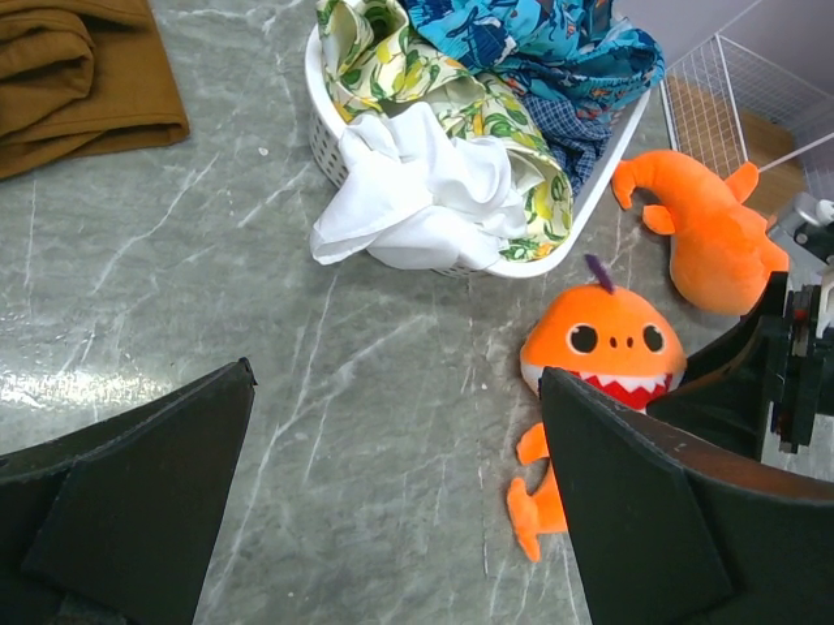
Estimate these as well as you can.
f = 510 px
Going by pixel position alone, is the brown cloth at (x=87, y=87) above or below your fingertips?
Above.
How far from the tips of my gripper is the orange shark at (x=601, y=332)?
277 millimetres.
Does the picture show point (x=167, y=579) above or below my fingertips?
Below.
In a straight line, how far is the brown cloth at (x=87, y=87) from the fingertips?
288 millimetres.
